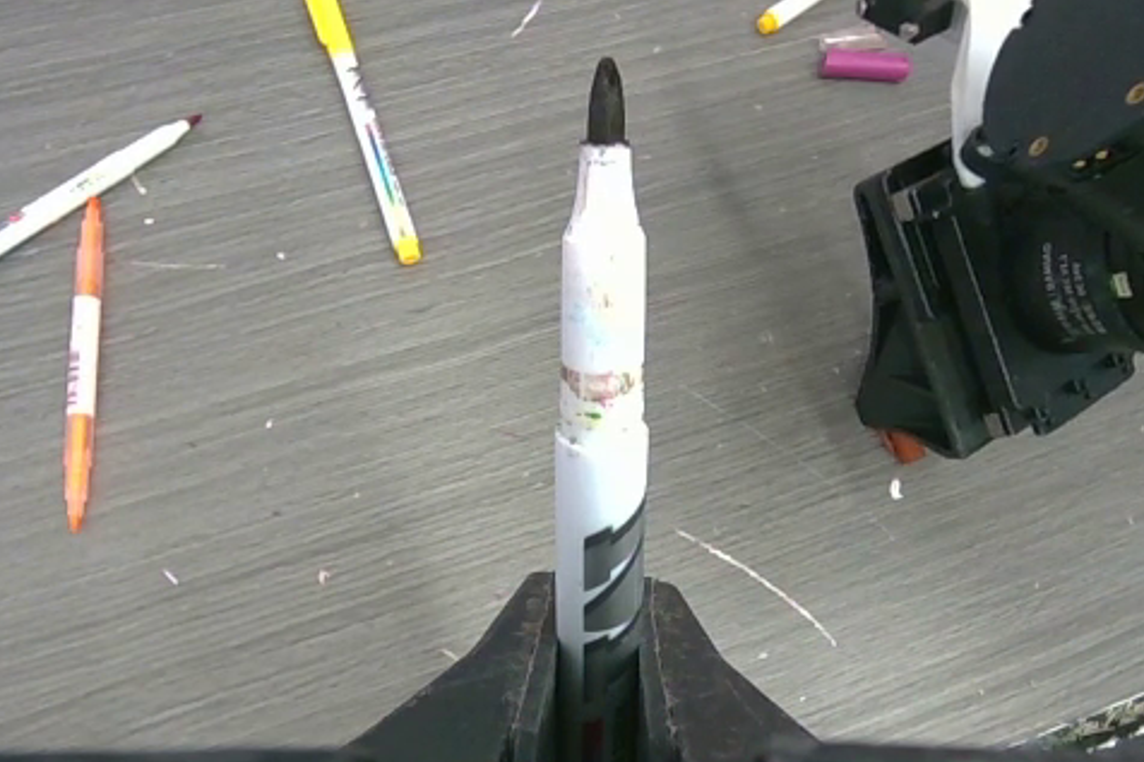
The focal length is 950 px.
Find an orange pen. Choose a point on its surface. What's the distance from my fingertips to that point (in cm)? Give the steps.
Where the fingertips would meet: pixel (592, 598), depth ≈ 14.9 cm
Orange pen: pixel (90, 251), depth ≈ 37.4 cm
Ahead = object depth - fingertip depth = 37.4 - 14.9 = 22.5 cm
Right of the fingertips ≈ -20.5 cm
Down from the fingertips ≈ -11.3 cm
Straight-line distance = √(ahead² + right² + down²) = √(22.5² + (-20.5)² + (-11.3)²) = 32.5 cm
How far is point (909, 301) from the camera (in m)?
0.31
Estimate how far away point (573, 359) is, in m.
0.09
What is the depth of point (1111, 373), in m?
0.32
